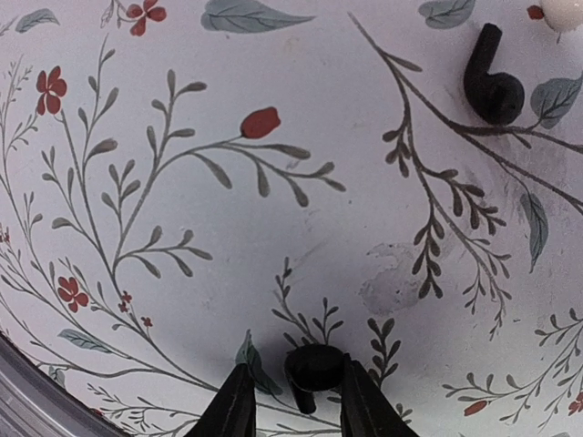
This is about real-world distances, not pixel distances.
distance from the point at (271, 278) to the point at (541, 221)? 8.9 cm.
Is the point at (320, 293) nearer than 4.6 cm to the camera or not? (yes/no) No.
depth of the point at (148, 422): 10.8 cm.
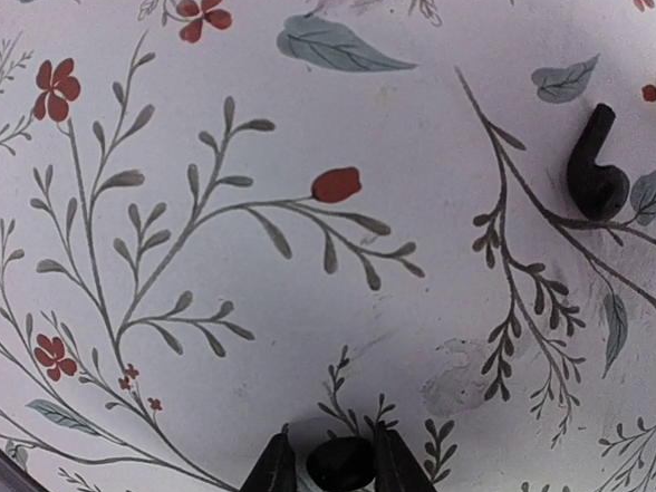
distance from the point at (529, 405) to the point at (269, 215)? 8.8 cm.
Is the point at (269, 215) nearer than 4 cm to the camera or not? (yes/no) No.
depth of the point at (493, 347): 8.9 cm.
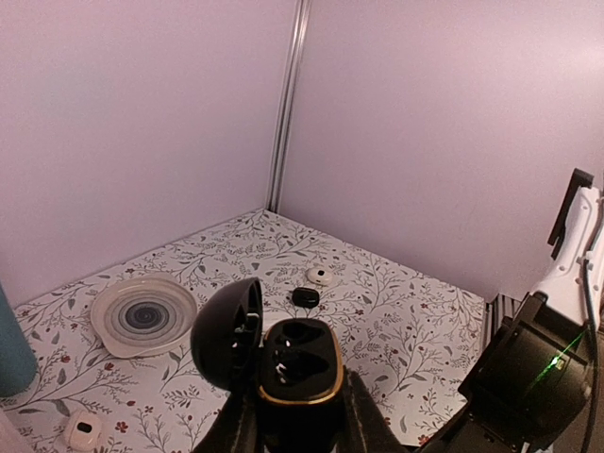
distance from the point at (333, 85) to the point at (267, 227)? 43.7 cm.
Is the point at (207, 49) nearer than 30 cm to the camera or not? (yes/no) No.
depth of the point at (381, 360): 49.2 cm.
